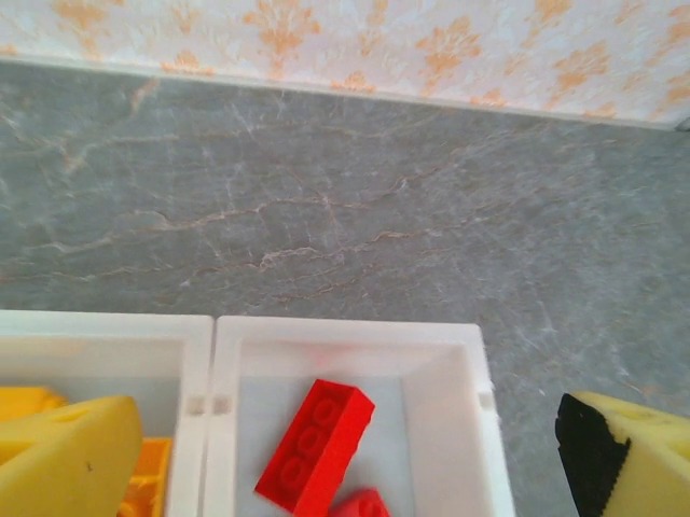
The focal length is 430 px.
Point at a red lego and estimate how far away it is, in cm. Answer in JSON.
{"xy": [303, 476], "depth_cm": 19.3}
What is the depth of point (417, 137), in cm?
35.7
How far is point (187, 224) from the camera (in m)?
0.27
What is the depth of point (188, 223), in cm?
27.1
